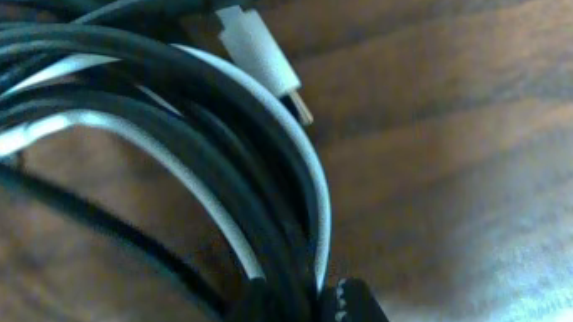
more remote of the spot at pixel column 67, row 280 and the spot at pixel column 501, row 106: spot at pixel column 67, row 280
more remote of the spot at pixel column 268, row 255 and the spot at pixel column 186, row 319: spot at pixel column 186, row 319
point-to-point distance the spot at pixel column 186, row 319–the spot at pixel column 268, row 255 (inches): 1.3
the spot at pixel column 382, row 59 distance from lens (inches): 4.0
real distance the spot at pixel column 362, row 270 to the spot at pixel column 67, row 280 (inches): 2.5
camera range to the spot at pixel column 87, row 227 (inches): 4.6
the spot at pixel column 362, row 270 distance from lens (inches): 4.2
